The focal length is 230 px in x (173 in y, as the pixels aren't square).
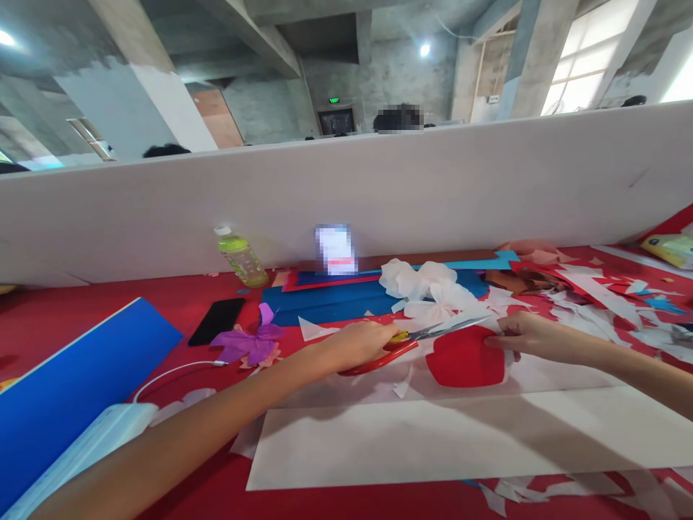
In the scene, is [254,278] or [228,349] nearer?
[228,349]

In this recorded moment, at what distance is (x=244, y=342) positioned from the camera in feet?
1.432

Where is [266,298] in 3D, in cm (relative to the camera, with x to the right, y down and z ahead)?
(-18.5, 12.2, 54.4)

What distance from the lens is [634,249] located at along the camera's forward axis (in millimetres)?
556

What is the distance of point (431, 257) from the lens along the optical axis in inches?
21.44

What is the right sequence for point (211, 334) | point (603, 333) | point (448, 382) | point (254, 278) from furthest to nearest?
point (254, 278) > point (211, 334) > point (603, 333) > point (448, 382)

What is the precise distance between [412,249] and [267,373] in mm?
456

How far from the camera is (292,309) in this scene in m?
0.508

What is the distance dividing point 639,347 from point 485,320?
11.88 inches

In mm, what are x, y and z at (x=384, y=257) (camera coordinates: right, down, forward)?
(97, -7, 557)

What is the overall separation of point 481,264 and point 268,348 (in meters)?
0.516

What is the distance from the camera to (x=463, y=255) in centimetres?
55.4

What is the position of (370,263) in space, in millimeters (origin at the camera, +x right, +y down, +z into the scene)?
(60, 14, 556)

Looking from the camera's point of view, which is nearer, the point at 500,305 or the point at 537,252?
the point at 500,305

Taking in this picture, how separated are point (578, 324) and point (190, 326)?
76.4cm

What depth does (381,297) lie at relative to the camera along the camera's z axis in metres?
0.492

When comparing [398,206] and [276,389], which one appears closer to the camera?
[276,389]

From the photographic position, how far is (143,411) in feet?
1.086

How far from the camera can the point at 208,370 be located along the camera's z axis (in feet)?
1.318

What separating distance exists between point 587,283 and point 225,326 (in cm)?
75.6

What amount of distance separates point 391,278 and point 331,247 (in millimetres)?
176

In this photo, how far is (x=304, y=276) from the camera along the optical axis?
0.577 metres

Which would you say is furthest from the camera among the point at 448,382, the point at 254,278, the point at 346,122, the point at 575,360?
the point at 346,122
